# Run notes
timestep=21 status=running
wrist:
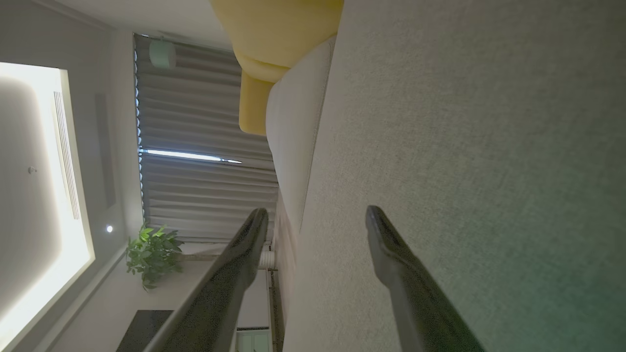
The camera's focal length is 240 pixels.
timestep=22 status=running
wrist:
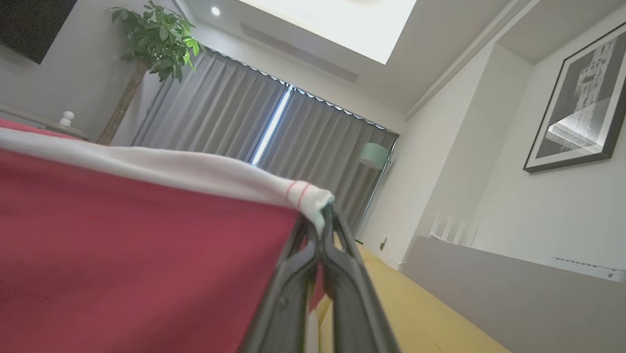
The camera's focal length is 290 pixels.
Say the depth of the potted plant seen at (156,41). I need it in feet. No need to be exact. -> 9 ft.
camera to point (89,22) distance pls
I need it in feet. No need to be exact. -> 8 ft.
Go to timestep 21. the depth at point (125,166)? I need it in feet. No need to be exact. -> 11 ft.
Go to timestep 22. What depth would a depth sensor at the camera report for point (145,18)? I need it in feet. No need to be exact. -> 9 ft.
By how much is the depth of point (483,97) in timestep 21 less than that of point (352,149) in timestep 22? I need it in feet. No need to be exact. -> 12 ft.
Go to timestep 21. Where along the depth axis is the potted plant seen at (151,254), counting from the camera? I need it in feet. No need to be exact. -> 10 ft.
